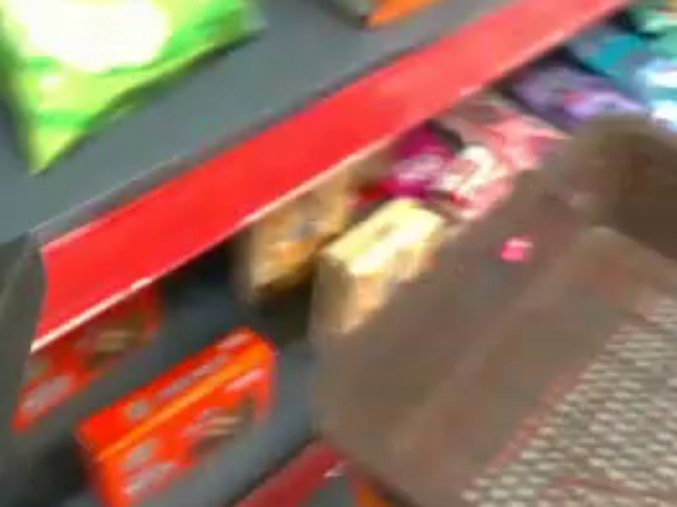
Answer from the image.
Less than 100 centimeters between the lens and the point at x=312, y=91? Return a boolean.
True
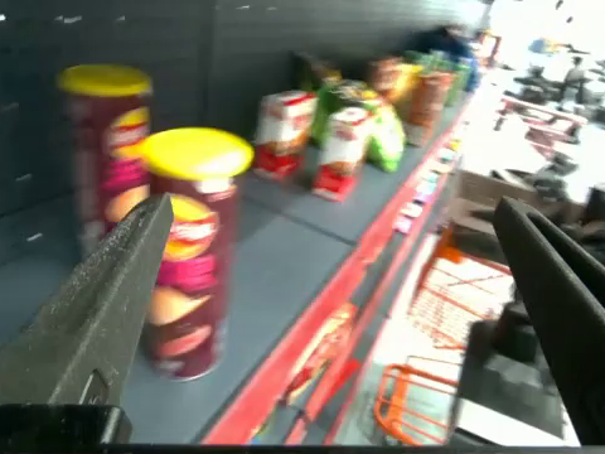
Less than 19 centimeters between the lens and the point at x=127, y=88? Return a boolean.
False
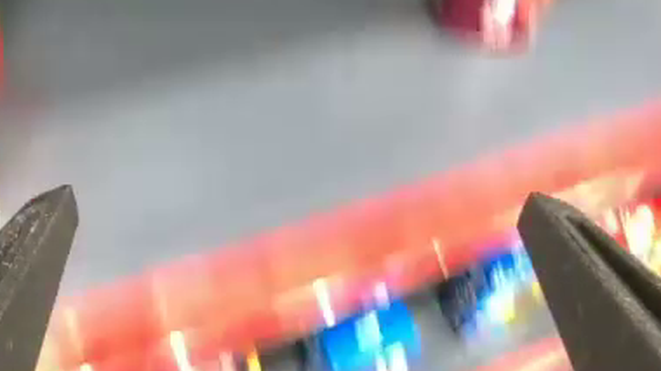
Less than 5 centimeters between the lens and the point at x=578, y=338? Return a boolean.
False
